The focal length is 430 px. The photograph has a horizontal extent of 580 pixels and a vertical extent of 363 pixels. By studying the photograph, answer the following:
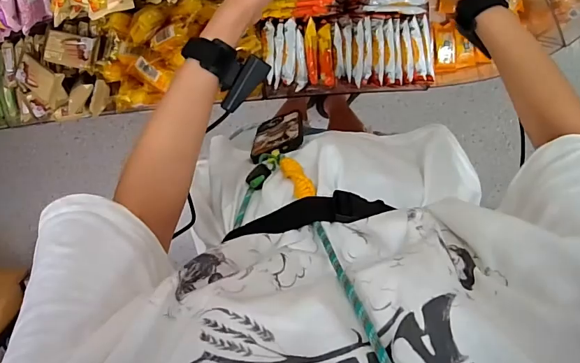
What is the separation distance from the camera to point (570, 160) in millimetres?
321

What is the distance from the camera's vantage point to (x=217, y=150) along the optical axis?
606 mm

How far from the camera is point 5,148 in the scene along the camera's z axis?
1674mm

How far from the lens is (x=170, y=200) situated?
41.6 cm

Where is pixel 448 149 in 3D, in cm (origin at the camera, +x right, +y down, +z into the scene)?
(21.7, -4.3, 56.5)

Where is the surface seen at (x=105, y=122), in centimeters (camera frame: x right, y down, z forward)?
(-77.6, -23.8, 168.3)

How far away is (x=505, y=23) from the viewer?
0.40 m

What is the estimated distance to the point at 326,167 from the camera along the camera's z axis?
472 mm

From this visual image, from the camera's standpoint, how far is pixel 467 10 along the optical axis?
423 mm

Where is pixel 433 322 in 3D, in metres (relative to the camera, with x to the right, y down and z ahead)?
(0.089, 0.089, 0.250)

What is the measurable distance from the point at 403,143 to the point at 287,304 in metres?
0.38

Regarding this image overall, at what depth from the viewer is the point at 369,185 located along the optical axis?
0.47 metres

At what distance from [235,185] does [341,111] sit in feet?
2.81

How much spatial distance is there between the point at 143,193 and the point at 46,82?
503mm

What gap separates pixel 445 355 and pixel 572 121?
27.4 centimetres

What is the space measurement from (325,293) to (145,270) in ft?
0.48

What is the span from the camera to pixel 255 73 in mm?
470
